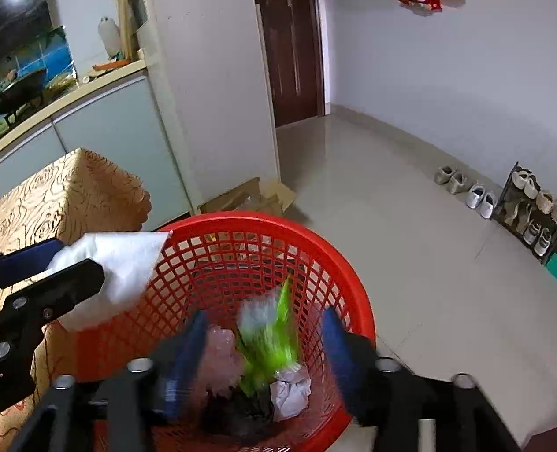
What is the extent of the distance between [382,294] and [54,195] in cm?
96.9

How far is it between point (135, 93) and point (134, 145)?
20.3 centimetres

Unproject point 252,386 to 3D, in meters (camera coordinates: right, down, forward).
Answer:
(-0.024, 0.155, 0.229)

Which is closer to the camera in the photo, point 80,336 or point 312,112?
point 80,336

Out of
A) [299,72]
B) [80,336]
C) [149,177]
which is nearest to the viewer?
[80,336]

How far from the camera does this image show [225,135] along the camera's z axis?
835 mm

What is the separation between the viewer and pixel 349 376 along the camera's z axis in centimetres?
7.4

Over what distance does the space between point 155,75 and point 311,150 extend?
3.710 ft

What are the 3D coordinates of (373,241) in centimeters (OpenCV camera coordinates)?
(39.7, 6.1, 108.0)

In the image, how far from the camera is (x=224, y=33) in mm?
625

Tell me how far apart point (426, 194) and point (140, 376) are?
1.486 metres

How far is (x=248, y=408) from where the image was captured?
20.7 centimetres

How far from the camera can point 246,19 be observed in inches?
24.78

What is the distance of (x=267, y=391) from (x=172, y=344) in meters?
0.197

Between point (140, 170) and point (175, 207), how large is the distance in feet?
0.854

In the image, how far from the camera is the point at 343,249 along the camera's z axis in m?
1.065

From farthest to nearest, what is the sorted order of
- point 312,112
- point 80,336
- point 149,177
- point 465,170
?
point 312,112
point 465,170
point 149,177
point 80,336

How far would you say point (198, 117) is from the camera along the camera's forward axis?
0.745 metres

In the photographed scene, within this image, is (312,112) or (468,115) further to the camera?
(312,112)

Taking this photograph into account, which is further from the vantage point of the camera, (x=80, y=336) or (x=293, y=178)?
(x=293, y=178)

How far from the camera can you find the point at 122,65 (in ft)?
2.472

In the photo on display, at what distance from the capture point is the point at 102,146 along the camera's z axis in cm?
82.2

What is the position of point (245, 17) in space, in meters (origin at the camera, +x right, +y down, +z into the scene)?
(-0.086, -0.623, 0.624)
